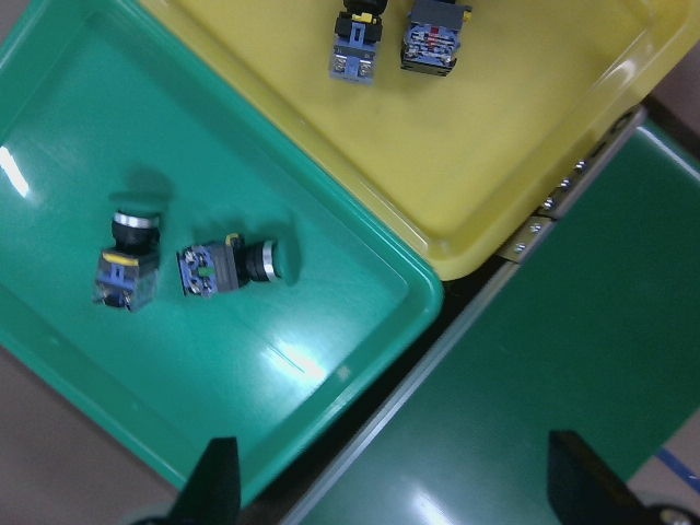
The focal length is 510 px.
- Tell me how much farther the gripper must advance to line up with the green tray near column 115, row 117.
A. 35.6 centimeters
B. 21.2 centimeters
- B
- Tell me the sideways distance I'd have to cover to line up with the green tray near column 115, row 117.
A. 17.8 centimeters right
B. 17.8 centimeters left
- B
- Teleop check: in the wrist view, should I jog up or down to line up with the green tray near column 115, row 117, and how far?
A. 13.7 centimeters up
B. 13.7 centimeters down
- A
